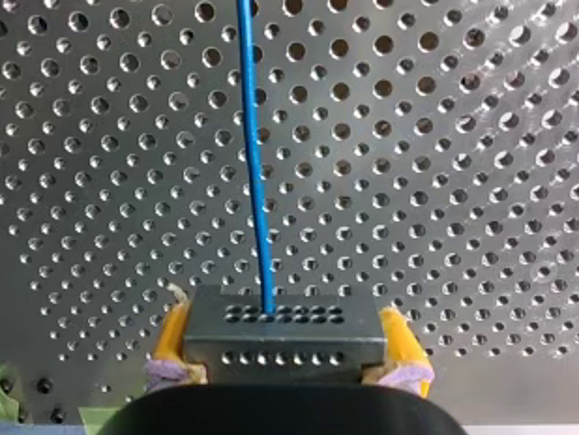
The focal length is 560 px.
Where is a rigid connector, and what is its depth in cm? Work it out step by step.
Position in the image: (283, 325)
Edge pixels: (186, 333), (381, 333)
Size in pixels = 381 − 186 = 195 px
Actual size ≈ 4.0 cm
Depth = focal length × actual size ÷ size in pixels = 560 × 4.0 ÷ 195 = 11.5 cm
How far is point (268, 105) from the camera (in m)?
0.278
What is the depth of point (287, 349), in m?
0.116
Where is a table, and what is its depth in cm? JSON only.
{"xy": [488, 186], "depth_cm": 29.3}
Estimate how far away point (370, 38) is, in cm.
25.8
